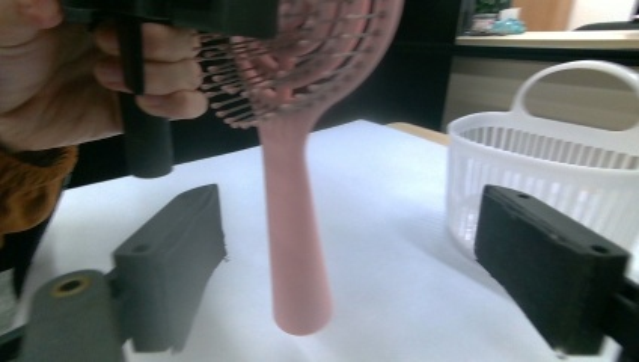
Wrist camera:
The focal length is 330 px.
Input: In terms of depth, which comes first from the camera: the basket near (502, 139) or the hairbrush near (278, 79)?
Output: the hairbrush
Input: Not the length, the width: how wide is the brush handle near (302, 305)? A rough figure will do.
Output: 0.02m
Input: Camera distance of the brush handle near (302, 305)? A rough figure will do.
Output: 0.14m
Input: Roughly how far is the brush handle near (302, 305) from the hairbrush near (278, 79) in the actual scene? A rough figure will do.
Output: 0.09m
